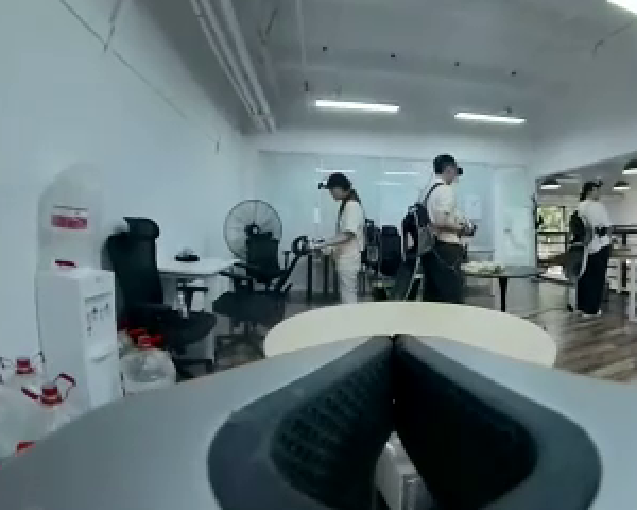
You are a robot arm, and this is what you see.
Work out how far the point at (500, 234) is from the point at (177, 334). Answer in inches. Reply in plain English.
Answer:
The point at (177, 334) lies at a distance from the point at (500, 234) of about 208.4 inches.
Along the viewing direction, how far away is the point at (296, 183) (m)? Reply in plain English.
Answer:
Measured from the camera, the point at (296, 183) is 5.634 metres away.
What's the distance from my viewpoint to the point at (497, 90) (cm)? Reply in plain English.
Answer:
The distance between the lens and the point at (497, 90) is 495.2 centimetres.
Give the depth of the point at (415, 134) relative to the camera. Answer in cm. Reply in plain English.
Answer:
The point at (415, 134) has a depth from the camera of 545.3 centimetres.
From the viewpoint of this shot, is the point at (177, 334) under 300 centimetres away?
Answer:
Yes
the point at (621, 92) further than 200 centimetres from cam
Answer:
Yes
